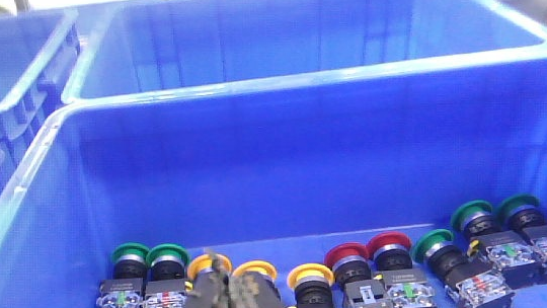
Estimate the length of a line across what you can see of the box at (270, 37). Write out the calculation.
True size ≈ 42.9 cm
Endpoints: (83, 53), (522, 16)
Size in pixels = sqrt((522 - 83)^2 + (53 - 16)^2) = 441 px
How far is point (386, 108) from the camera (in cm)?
40.7
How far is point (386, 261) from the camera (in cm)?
41.0
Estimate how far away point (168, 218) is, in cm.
45.0
